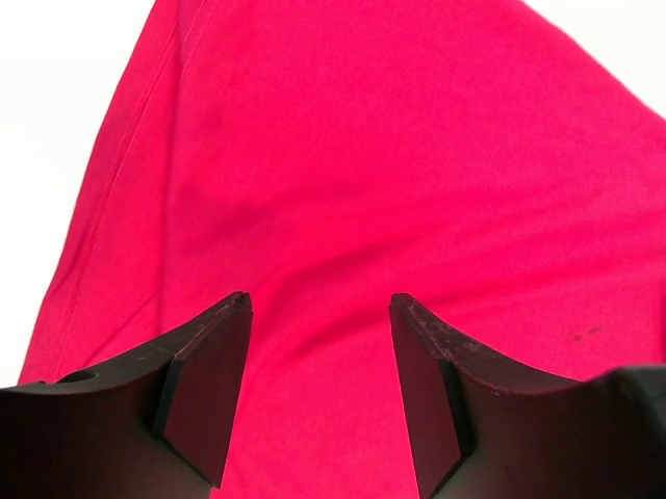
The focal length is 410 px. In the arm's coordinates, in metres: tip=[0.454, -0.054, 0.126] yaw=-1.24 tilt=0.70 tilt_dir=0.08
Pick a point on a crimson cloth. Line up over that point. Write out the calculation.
Crimson cloth: pixel (323, 158)
Going straight down, the gripper lands at: (292, 247)
Offset right in the picture ≈ 0.019 m
Offset up in the picture ≈ 0.053 m
Picture right, in the arm's axes = (cos(yaw), sin(yaw)) = (cos(-1.24), sin(-1.24)) = (0.325, -0.946)
Picture up, in the arm's axes = (-sin(yaw), cos(yaw)) = (0.946, 0.325)
Move = offset right × picture right + offset up × picture up = 0.019 × (0.325, -0.946) + 0.053 × (0.946, 0.325) = (0.056, -0.001) m
Target = tip + move = (0.454, -0.054) + (0.056, -0.001) = (0.510, -0.055) m
Distance to move = √(0.056² + (-0.001)²) = 0.056 m
Lined up before moving (within 0.02 m)? 0.056 ≥ 0.02, so no
